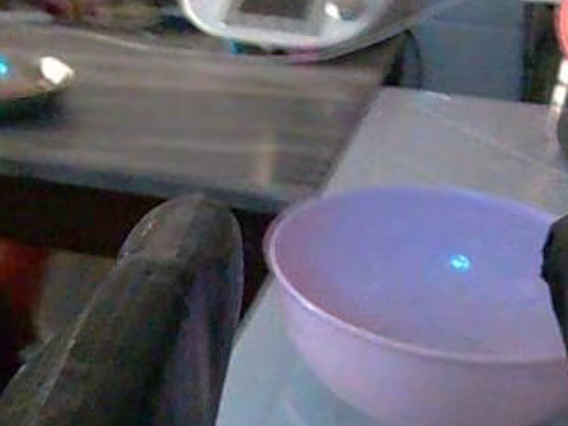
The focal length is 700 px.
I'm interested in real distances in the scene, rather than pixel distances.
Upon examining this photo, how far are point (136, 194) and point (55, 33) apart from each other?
56.3cm

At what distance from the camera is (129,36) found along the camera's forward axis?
3.127ft

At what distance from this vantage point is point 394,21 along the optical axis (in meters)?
0.796

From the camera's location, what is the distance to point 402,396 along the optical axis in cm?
23.3

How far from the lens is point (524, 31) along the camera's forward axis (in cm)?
87.6

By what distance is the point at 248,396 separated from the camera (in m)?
0.289

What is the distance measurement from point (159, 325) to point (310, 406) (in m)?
0.226

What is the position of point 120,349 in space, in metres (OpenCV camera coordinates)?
(-0.015, 0.013, 0.066)

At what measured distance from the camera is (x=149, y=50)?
893 mm

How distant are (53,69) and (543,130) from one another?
1.563 feet

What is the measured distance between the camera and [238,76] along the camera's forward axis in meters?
0.798

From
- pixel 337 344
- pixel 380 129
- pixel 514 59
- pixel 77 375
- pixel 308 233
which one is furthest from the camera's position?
pixel 514 59

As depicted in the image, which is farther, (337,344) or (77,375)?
(337,344)

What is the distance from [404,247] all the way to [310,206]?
4.9 centimetres

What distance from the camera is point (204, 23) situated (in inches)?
32.95

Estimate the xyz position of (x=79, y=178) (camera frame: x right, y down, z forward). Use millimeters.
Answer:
(-147, -25, 514)

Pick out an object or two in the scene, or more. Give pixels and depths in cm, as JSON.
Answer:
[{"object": "bowl", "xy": [425, 301], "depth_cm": 30.8}]

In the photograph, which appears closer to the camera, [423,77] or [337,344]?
[337,344]
